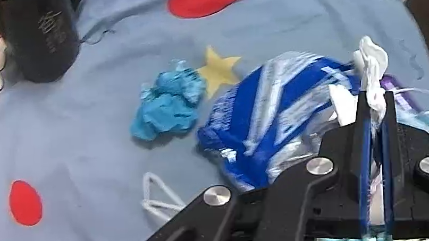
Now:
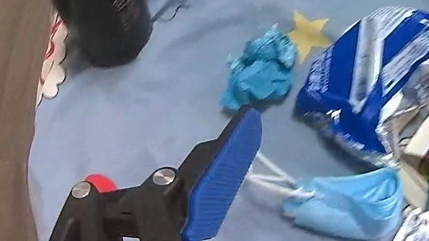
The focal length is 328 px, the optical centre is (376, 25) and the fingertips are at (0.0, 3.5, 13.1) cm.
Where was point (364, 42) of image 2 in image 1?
[265, 85]
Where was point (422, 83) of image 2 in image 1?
[318, 131]
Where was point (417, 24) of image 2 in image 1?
[319, 71]
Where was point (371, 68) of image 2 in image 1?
[267, 112]
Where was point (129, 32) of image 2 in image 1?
[57, 52]
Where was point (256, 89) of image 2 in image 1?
[158, 122]
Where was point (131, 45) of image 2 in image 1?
[59, 65]
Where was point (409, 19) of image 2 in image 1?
[312, 66]
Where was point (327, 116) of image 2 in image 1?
[221, 155]
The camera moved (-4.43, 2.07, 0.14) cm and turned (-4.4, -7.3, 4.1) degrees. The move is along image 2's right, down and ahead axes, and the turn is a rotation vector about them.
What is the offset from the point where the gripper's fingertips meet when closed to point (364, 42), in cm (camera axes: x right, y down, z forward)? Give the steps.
Same point in image 1: (265, 85)
Lens distortion: too large to triangulate
Estimated depth ≈ 25.9 cm
Right of the camera = (x - centre x) × depth / focal length = (364 - 376) × 25.9 / 328 = -0.9 cm
Down from the camera = (y - centre y) × depth / focal length = (42 - 25) × 25.9 / 328 = 1.3 cm
Offset = (right, down, depth) - fingertips = (-0.9, 1.3, 25.9) - (0.0, 3.5, 13.1) = (-0.9, -2.2, 12.8) cm
Between the fingers? no
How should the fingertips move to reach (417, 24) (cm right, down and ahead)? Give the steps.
Same point in image 1: (319, 71)
Lens distortion: small
Corrected for the turn = (319, 71) rotated by (4.4, 7.3, -4.1) degrees = (364, 47)
Disparity in x = 364 - 417 = -53 px
Pixels from centre = 364 - 376 = -12 px
Depth = (focal length × move right - pixels from centre × move ahead) / disparity = (328 × (-4.43) - (-12) × 0.14) / (-53) = (-1453.04 - (-1.68)) / (-53) = -1451.36 / (-53) = 27.4 cm
Right of the camera = (x - centre x) × depth / focal length = (417 - 376) × 27.4 / 328 = 3.4 cm
Down from the camera = (y - centre y) × depth / focal length = (24 - 25) × 27.4 / 328 = -0.1 cm
Offset = (right, down, depth) - fingertips = (3.4, -0.1, 27.4) - (0.0, 3.5, 13.1) = (3.4, -3.6, 14.3) cm
Between the fingers? no
